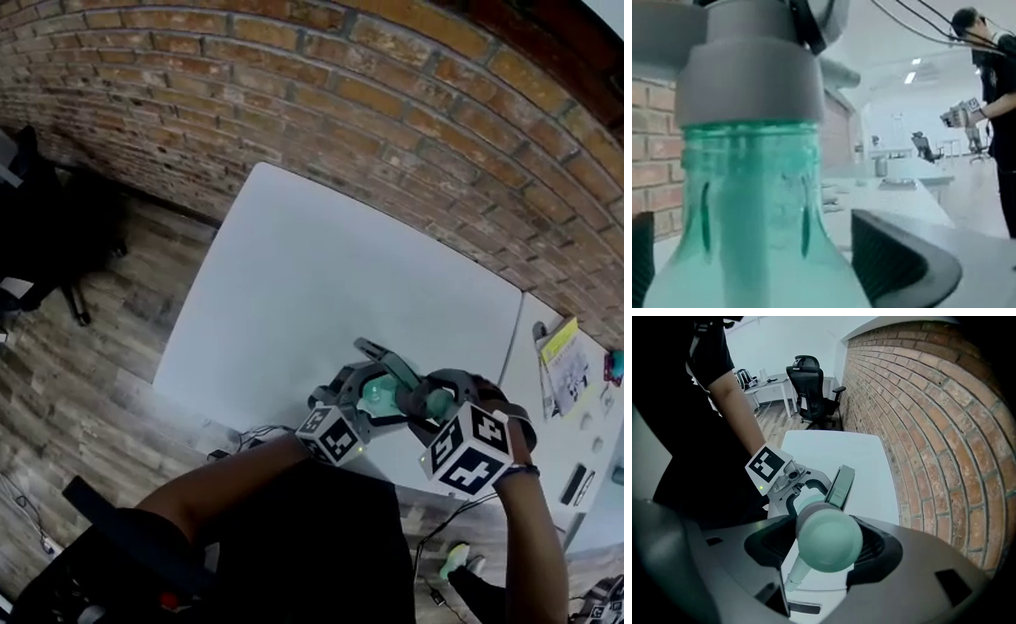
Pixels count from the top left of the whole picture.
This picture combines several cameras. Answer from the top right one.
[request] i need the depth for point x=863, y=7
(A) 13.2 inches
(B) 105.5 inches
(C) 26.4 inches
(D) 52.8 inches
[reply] (B)
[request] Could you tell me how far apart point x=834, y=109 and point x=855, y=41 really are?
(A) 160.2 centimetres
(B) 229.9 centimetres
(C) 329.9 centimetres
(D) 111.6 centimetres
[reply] (A)
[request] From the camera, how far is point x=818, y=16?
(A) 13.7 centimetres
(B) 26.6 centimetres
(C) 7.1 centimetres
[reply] (C)
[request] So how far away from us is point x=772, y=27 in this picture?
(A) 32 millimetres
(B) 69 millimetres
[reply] (B)
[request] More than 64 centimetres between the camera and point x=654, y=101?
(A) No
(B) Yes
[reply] (A)
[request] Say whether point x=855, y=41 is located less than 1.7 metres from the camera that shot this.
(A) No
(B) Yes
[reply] (A)
